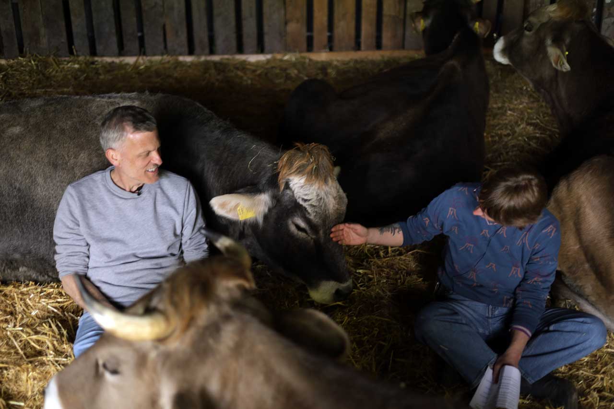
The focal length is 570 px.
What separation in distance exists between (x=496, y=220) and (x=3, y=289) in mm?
3778

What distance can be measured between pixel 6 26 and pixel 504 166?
7.14 metres

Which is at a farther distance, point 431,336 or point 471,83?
point 471,83

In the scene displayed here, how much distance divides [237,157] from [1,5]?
5804 mm

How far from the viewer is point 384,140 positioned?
5.76 meters

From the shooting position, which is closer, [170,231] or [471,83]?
[170,231]

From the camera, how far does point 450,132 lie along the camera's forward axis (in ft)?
19.5

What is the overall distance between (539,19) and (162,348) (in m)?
6.42

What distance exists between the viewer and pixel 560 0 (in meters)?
6.62

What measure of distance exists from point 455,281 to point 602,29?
6.51m

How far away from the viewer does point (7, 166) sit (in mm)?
4668

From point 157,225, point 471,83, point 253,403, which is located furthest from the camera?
point 471,83

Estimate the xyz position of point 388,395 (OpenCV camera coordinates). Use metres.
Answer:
(0.26, 0.61, 1.84)

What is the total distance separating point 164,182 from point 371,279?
2.06 m

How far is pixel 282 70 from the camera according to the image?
28.1 feet

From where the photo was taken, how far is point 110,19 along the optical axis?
852 centimetres

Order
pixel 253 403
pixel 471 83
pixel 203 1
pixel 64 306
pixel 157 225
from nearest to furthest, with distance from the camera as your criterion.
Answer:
pixel 253 403
pixel 157 225
pixel 64 306
pixel 471 83
pixel 203 1

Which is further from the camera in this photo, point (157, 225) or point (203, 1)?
point (203, 1)

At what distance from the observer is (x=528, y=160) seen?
6.80m

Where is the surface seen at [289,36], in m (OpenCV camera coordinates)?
(-0.28, -2.66, 9.03)

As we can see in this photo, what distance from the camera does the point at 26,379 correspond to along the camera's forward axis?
3.56 metres

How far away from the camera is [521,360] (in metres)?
3.72

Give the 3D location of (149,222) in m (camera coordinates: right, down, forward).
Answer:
(-0.98, 0.11, 3.55)
